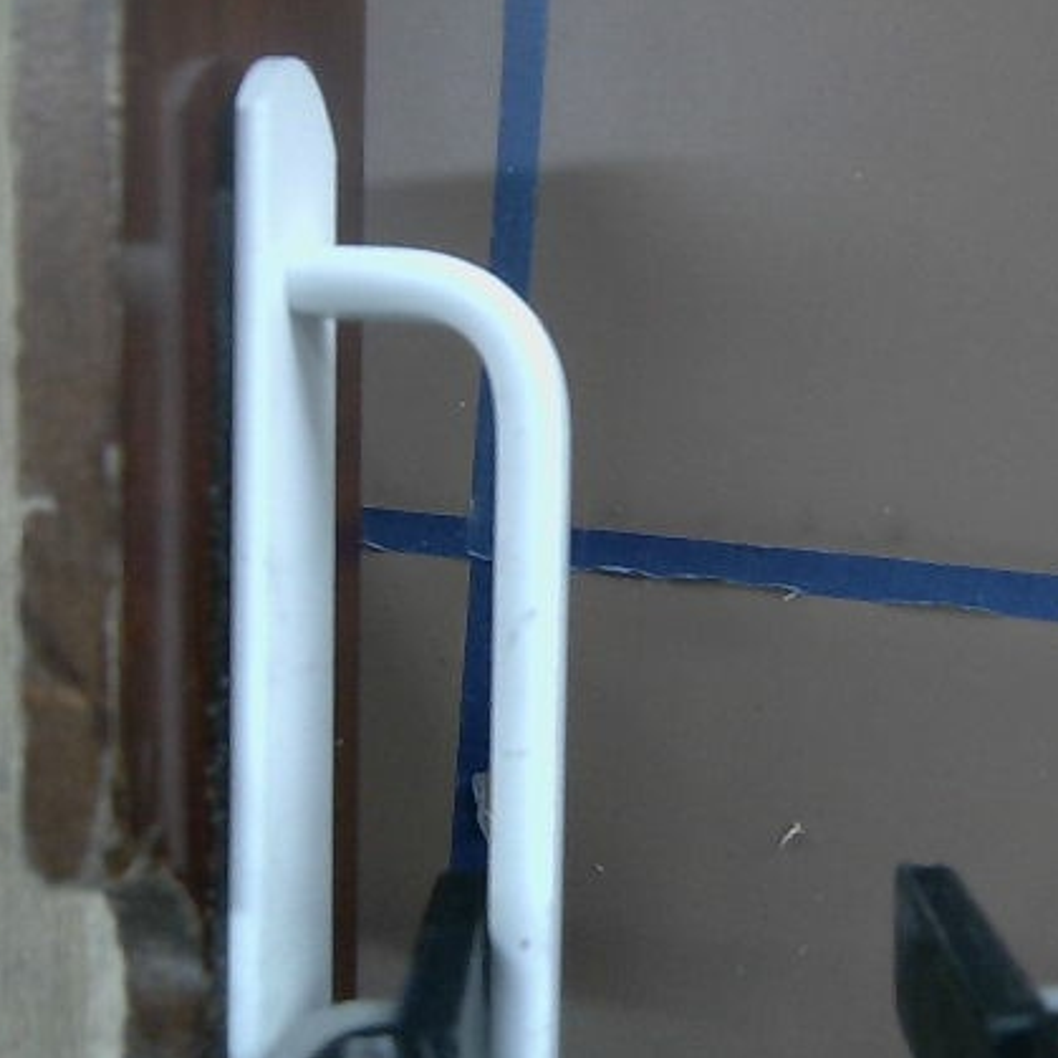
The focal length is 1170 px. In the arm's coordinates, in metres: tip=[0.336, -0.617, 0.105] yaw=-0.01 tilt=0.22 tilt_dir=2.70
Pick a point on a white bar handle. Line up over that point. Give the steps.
White bar handle: pixel (299, 284)
Where the gripper would land: (757, 761)
Offset right in the picture ≈ -0.040 m
Offset up in the picture ≈ 0.085 m
Picture right, in the arm's axes = (cos(yaw), sin(yaw)) = (cos(-0.01), sin(-0.01)) = (1.000, -0.010)
Picture up, in the arm's axes = (-sin(yaw), cos(yaw)) = (0.010, 1.000)
Move = offset right × picture right + offset up × picture up = -0.040 × (1.000, -0.010) + 0.085 × (0.010, 1.000) = (-0.039, 0.085) m
New position = tip + move = (0.336, -0.617) + (-0.039, 0.085) = (0.297, -0.532) m
Length of the move = √((-0.039)² + 0.085²) = 0.094 m
Lined up before the move (within 0.02 m)? 0.094 ≥ 0.02, so no
